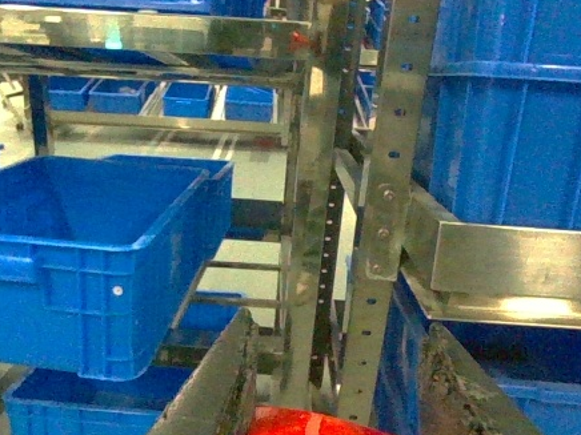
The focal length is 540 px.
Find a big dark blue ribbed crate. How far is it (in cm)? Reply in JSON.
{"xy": [564, 148], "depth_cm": 50.0}
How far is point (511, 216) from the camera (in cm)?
52.1
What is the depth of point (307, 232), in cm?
63.9
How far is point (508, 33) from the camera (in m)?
0.486
